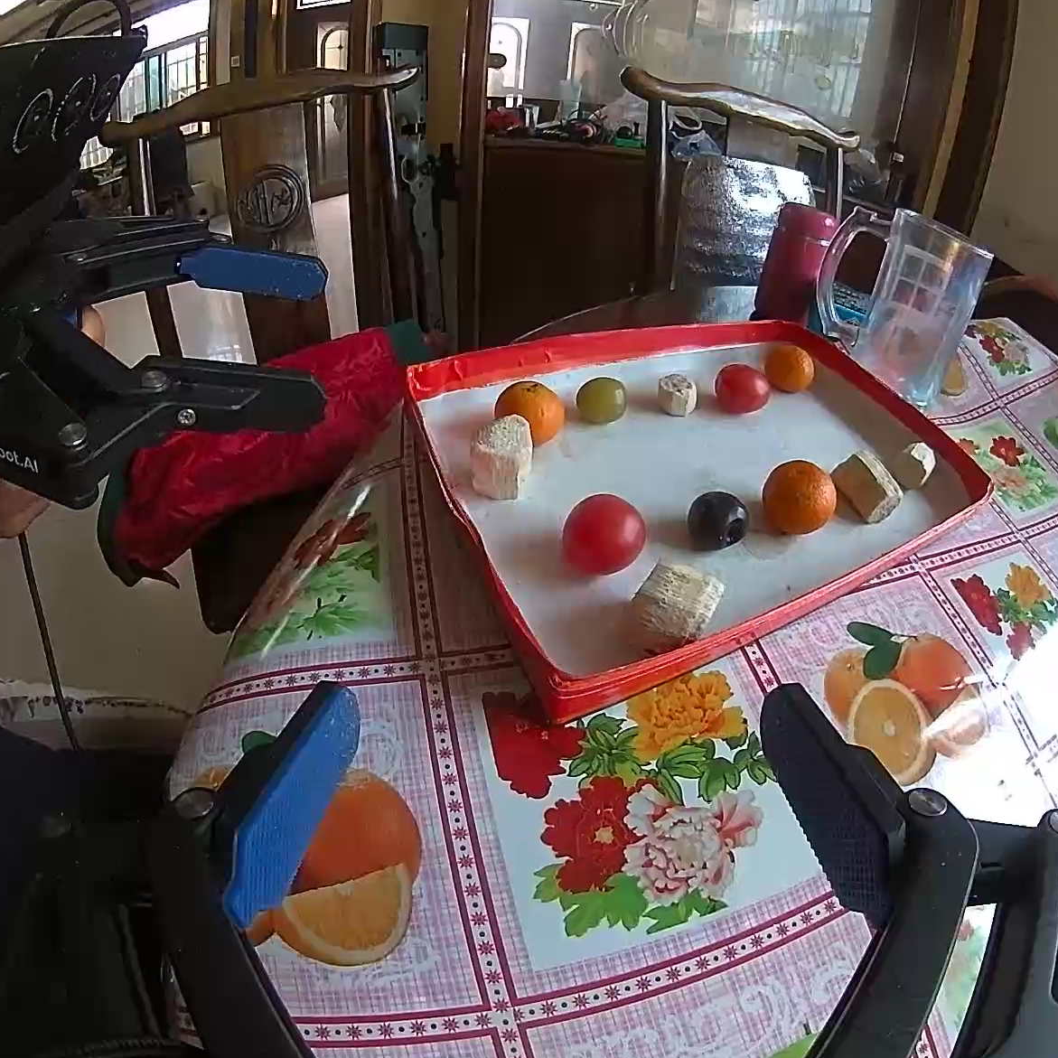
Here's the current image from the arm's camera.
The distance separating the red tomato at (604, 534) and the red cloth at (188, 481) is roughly fifty-two centimetres.
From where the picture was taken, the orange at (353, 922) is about thirteen centimetres away.
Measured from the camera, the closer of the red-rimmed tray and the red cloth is the red-rimmed tray.
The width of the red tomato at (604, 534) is three centimetres.
